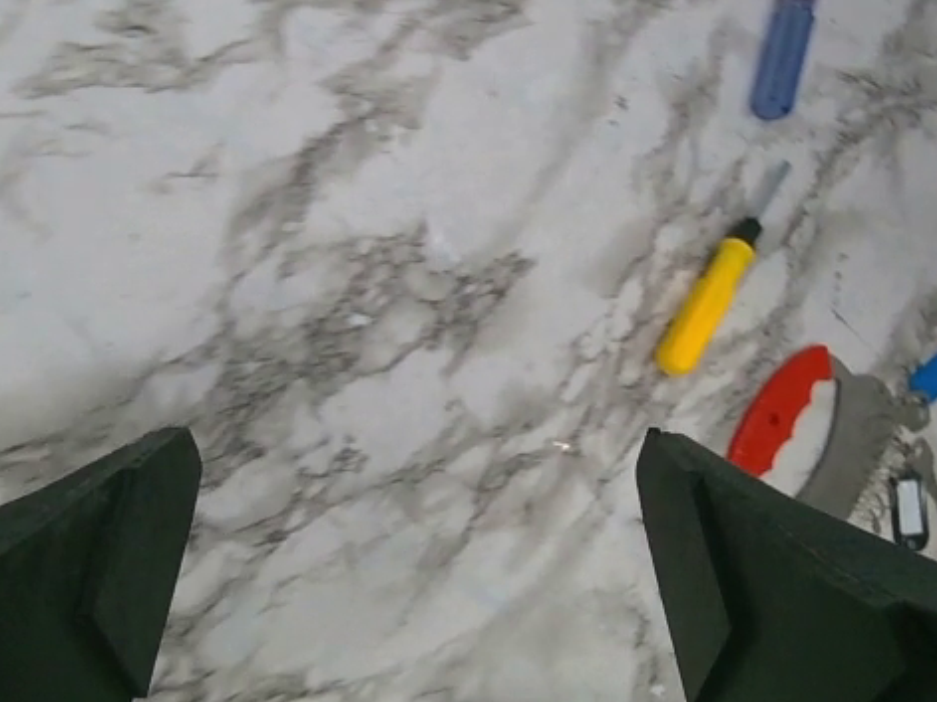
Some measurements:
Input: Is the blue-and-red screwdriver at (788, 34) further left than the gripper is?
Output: no
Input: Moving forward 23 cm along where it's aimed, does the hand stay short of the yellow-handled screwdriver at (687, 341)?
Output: no
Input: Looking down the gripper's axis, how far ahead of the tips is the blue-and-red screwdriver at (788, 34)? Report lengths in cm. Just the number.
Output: 33.5
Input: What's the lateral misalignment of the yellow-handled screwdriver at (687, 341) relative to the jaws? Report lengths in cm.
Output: 12.1 right
